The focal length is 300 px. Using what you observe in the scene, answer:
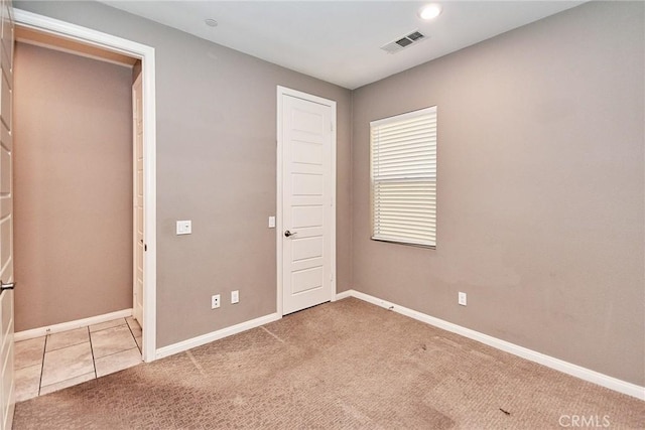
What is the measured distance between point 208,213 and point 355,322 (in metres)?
1.89

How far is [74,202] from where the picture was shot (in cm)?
310

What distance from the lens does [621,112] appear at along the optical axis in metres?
2.07

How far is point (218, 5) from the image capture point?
2.27m

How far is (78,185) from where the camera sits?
3.11m

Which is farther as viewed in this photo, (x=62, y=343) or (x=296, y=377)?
(x=62, y=343)

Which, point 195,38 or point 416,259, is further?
point 416,259

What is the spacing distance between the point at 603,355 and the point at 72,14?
4472mm

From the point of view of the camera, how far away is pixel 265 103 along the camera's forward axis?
3.16 metres

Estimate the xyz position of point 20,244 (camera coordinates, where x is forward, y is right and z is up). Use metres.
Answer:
(2.83, -2.82, -0.27)

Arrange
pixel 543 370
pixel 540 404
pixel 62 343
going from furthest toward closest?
pixel 62 343
pixel 543 370
pixel 540 404

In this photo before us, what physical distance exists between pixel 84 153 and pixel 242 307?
2274mm

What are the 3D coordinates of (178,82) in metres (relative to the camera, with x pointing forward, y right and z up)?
(2.61, -1.23, 1.14)

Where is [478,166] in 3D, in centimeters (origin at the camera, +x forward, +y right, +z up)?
(281, 144, 45)

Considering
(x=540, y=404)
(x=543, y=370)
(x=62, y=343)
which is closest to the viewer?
(x=540, y=404)

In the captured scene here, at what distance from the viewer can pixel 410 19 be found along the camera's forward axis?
7.93ft

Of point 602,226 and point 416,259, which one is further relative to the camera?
point 416,259

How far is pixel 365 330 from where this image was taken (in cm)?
307

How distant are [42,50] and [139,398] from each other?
3.26m

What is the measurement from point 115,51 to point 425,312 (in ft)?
12.1

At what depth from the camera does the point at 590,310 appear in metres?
2.23

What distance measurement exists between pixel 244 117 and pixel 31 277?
2.55m

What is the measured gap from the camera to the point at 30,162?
2857 millimetres
